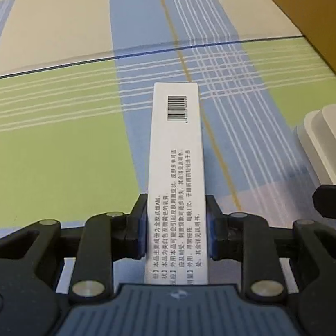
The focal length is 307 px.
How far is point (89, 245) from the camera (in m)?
0.082
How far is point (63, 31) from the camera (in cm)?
33.6
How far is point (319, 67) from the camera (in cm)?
32.7
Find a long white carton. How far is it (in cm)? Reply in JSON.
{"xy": [177, 161], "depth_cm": 14.2}
